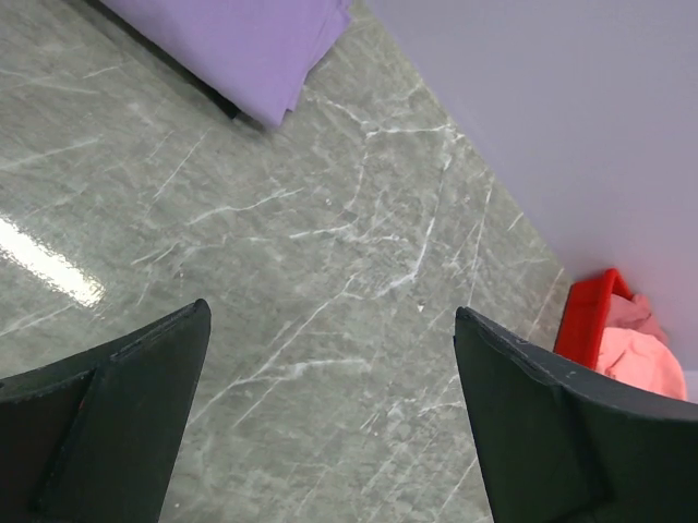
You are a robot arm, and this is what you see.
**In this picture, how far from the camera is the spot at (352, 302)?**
18.4 in

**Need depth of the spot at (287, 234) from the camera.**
16.9 in

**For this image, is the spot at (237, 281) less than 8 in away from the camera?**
No

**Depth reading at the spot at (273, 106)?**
15.2 in

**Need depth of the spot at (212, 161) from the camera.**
15.4 in

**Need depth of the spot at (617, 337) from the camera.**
27.1 in

